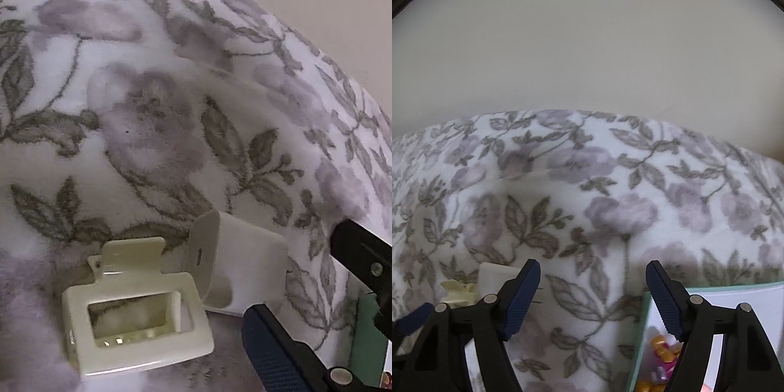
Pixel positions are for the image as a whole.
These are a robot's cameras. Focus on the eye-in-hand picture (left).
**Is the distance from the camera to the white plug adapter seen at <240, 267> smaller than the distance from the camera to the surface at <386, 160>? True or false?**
true

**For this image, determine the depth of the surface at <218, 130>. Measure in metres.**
about 0.190 metres

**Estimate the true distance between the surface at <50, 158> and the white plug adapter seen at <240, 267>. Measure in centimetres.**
about 9.5 centimetres

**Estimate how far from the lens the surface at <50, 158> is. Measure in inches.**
about 5.4 inches

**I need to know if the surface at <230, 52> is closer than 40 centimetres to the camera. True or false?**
true

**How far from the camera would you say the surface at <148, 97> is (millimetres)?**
about 174 millimetres

